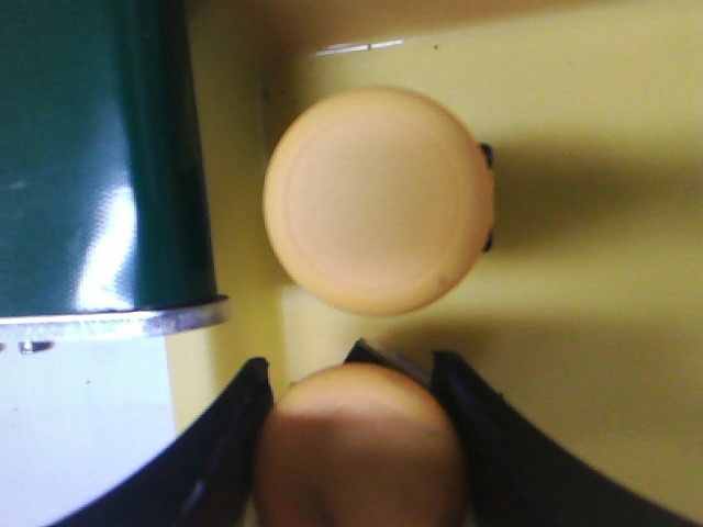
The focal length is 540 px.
Comparing the point at <98, 111> and the point at <512, 234>, the more distant object is the point at <512, 234>.
The distance from the camera to the point at <171, 419> comes out to 19.0 centimeters.
In the real scene, the point at <98, 111> and the point at <483, 237> are separated by 7.7 centimeters, point to point.
